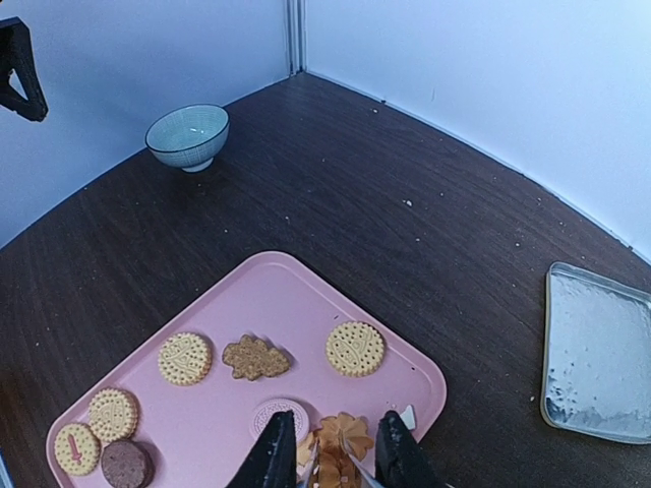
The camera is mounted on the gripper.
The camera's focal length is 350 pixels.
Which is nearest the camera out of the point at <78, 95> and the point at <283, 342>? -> point at <283, 342>
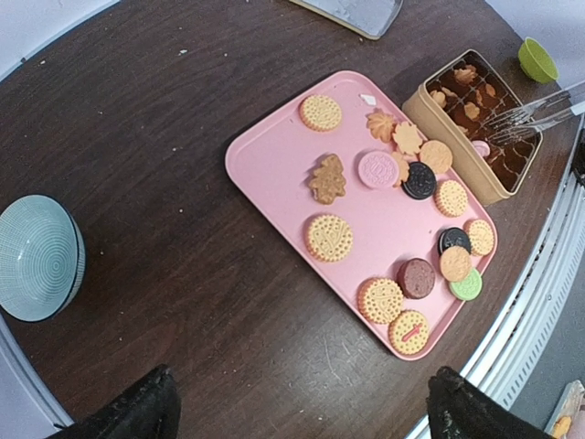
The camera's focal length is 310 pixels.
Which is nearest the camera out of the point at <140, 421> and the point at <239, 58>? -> point at <140, 421>
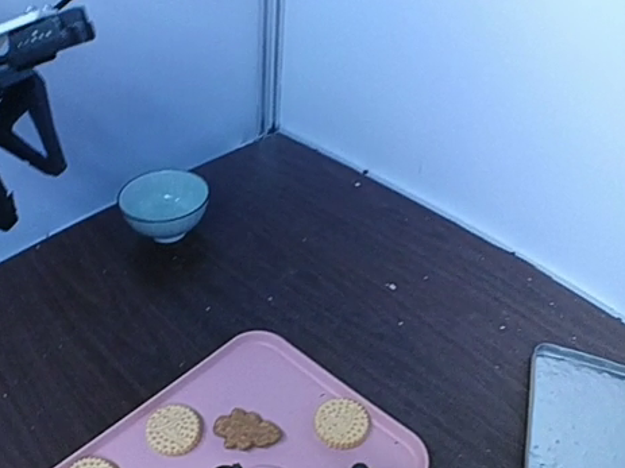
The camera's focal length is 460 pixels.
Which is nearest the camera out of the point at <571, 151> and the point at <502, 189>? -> point at <571, 151>
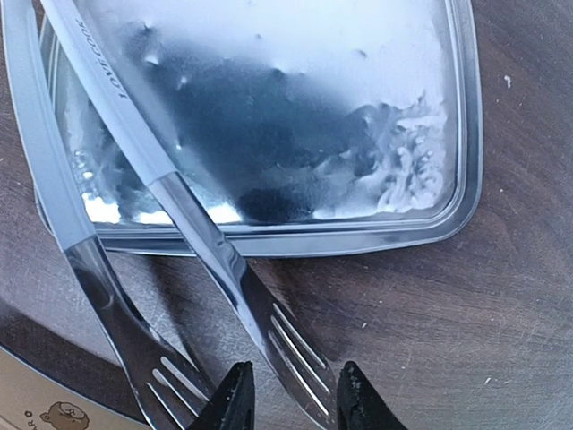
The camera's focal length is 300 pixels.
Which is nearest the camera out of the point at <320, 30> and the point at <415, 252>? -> point at <320, 30>
